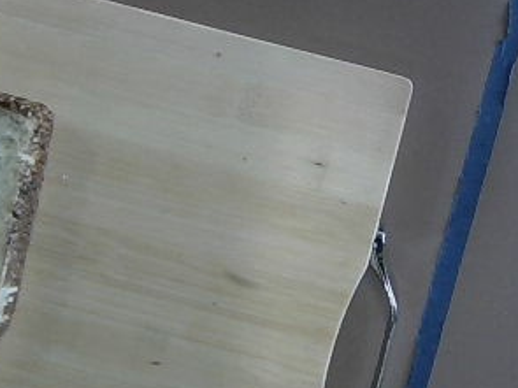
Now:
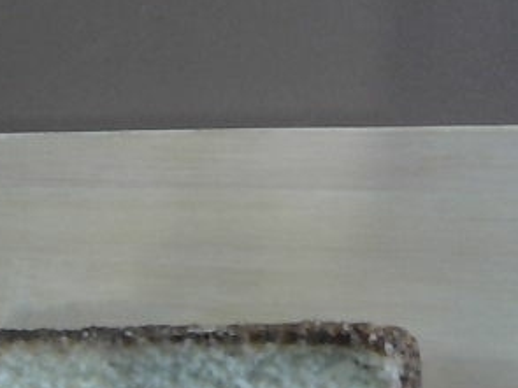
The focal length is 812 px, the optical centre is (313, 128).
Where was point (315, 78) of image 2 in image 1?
out of view
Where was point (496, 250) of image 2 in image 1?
[109, 74]
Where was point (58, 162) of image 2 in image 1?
out of view
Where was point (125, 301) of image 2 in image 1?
out of view
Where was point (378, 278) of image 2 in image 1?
[40, 75]
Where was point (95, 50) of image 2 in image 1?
out of view
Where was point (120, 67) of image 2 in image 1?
out of view
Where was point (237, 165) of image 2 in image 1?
out of view
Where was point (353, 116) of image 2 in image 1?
out of view
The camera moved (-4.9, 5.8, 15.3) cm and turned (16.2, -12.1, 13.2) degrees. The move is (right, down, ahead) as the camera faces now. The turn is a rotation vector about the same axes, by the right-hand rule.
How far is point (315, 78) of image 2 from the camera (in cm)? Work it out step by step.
Match in image 1: out of view, so can't triangulate
Depth ≈ 22.6 cm
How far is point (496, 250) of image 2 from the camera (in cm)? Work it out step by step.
Match in image 1: (109, 74)
Lens distortion: small
With the camera's turn undone = (109, 74) rotated by (-16.2, 12.1, -13.2) degrees = (301, 332)
Disparity in x = 301 − 496 = -195 px
Pixels from centre = 301 − 313 = -12 px
Depth = (focal length × move right − pixels from centre × move ahead) / disparity = (812 × (-4.9) − (-12) × 15.3) / (-195) = (-3978.8 − (-183.6)) / (-195) = -3795.2 / (-195) = 19.5 cm
